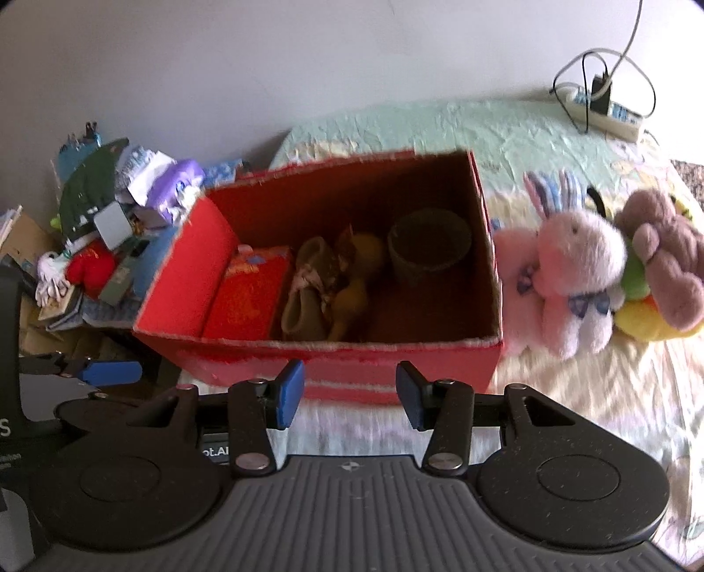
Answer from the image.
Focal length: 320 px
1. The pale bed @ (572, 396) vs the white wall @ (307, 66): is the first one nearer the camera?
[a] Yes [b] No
a
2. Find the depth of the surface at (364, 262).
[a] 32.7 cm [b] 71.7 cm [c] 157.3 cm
a
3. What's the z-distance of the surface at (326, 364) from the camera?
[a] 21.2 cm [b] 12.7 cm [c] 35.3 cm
a
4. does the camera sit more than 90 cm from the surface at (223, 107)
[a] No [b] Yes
a
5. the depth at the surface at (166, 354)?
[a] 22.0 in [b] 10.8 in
b
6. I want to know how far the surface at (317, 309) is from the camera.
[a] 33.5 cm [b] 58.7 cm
a
